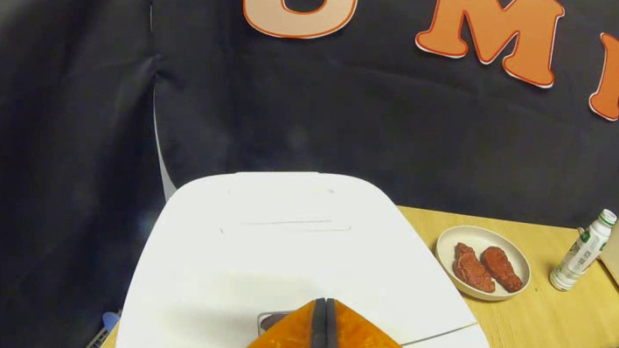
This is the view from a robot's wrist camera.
The camera's distance to the spot at pixel (254,8) is greater than its distance to the spot at pixel (523,328) by 245 millimetres.
From the viewpoint of this photo, the spot at pixel (494,277) is 401 millimetres away.
The estimated distance from the spot at pixel (135,342) to the spot at pixel (254,8) is 695 millimetres.
The real-world distance between the spot at pixel (512,119) and the spot at pixel (494,277) is approximately 393 millimetres.
Measured from the camera, the spot at pixel (512,119) is 499 millimetres away.
The z-distance from the camera to the spot at pixel (420,346) is 123 millimetres.
The estimated depth of the spot at pixel (135,342) from the camera is 117 millimetres.
The spot at pixel (507,122) is at a depth of 508 millimetres.
